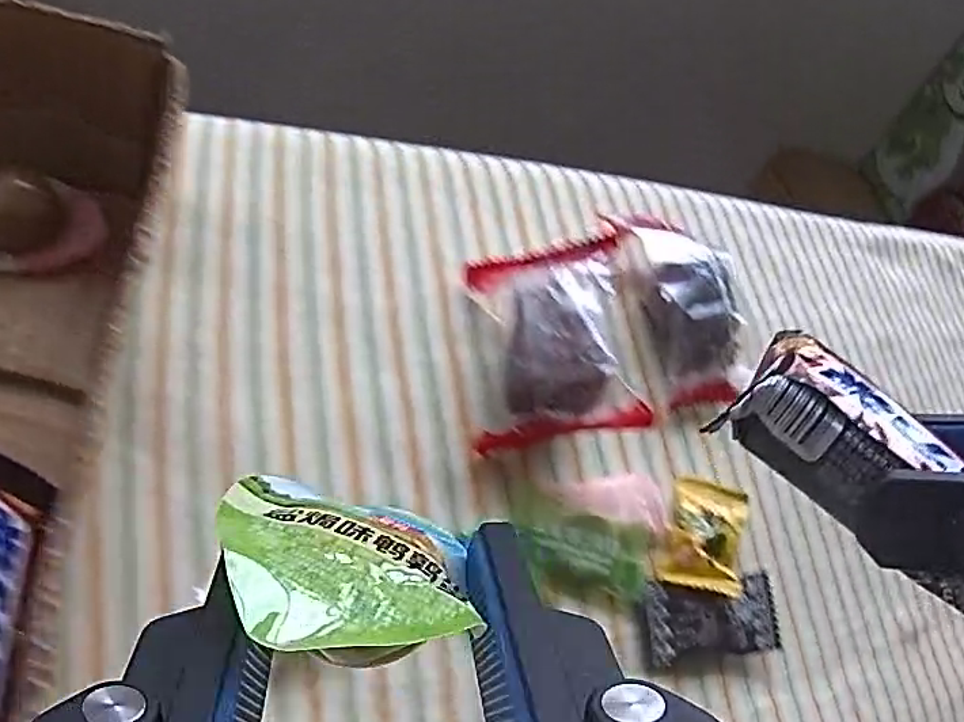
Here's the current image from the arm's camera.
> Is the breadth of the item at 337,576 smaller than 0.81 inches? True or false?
false
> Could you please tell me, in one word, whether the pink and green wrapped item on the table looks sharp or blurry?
Blurry
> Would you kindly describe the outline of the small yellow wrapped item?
Roughly rectangular
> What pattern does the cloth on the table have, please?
Thin coloured stripes on cream
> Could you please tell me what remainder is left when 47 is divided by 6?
The remainder is 5, since 6 times 7 is 42.
